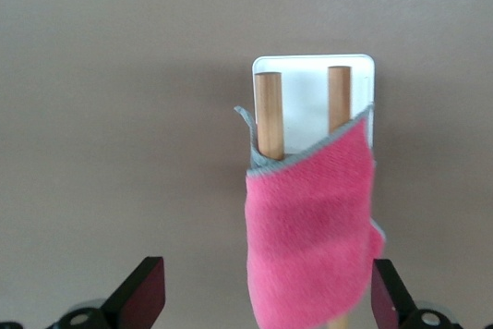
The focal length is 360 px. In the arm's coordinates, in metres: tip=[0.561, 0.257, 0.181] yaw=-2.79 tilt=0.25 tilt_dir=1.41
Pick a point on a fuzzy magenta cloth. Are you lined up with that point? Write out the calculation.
Fuzzy magenta cloth: pixel (307, 242)
Where the gripper would land: (284, 210)
Gap right in the picture ≈ 0.013 m
Gap up in the picture ≈ -0.026 m
Picture right, in the arm's axes = (cos(yaw), sin(yaw)) = (cos(-2.79), sin(-2.79)) = (-0.939, -0.344)
Picture up, in the arm's axes = (-sin(yaw), cos(yaw)) = (0.344, -0.939)
Move = gap right * picture right + gap up * picture up = 0.013 * (-0.939, -0.344) + (-0.026) * (0.344, -0.939) = (-0.021, 0.020) m
Target = tip + move = (0.561, 0.257) + (-0.021, 0.020) = (0.540, 0.277) m
Length of the move = sqrt((-0.021)^2 + 0.020^2) = 0.029 m
Lined up (within 0.02 m)? 0.029 >= 0.02, so no
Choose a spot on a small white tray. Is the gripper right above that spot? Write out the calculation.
Small white tray: pixel (312, 80)
Where the gripper would land: (284, 210)
Gap right in the picture ≈ 0.007 m
Gap up in the picture ≈ 0.054 m
Picture right, in the arm's axes = (cos(yaw), sin(yaw)) = (cos(-2.79), sin(-2.79)) = (-0.939, -0.344)
Picture up, in the arm's axes = (-sin(yaw), cos(yaw)) = (0.344, -0.939)
Move = gap right * picture right + gap up * picture up = 0.007 * (-0.939, -0.344) + 0.054 * (0.344, -0.939) = (0.012, -0.053) m
Target = tip + move = (0.561, 0.257) + (0.012, -0.053) = (0.573, 0.204) m
Length of the move = sqrt(0.012^2 + (-0.053)^2) = 0.054 m
Lined up (within 0.02 m)? 0.054 >= 0.02, so no
